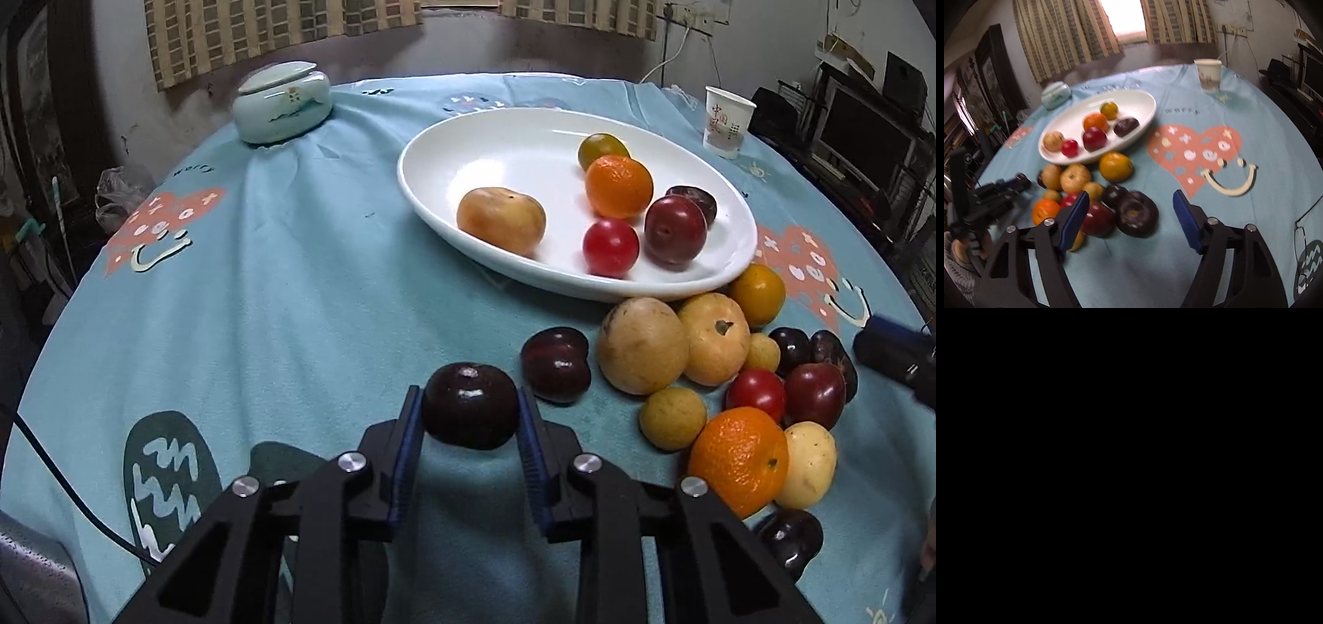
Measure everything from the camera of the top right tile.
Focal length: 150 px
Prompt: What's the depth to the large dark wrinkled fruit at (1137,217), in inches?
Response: 5.1 in.

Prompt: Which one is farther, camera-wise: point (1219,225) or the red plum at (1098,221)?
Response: The red plum at (1098,221).

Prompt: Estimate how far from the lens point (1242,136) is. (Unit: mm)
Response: 186 mm.

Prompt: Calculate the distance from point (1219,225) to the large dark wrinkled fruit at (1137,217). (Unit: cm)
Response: 8.1 cm.

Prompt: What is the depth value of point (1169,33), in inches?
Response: 25.2 in.

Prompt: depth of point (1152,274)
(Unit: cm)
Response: 10.2 cm.

